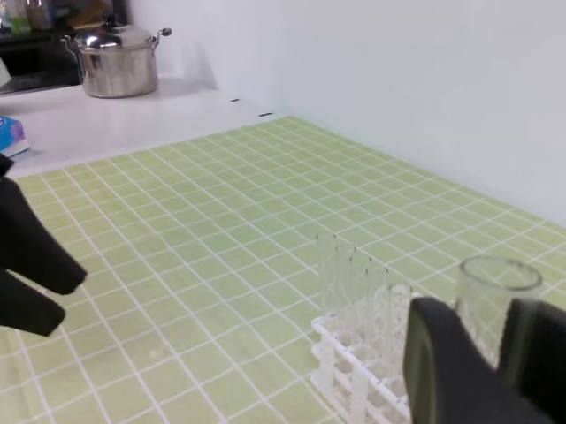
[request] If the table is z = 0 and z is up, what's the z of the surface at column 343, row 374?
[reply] 3.9 centimetres
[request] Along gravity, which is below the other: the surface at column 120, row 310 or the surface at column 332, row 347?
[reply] The surface at column 120, row 310
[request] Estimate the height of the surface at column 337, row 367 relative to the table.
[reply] 3.9 centimetres
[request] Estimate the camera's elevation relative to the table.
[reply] 35.3 centimetres
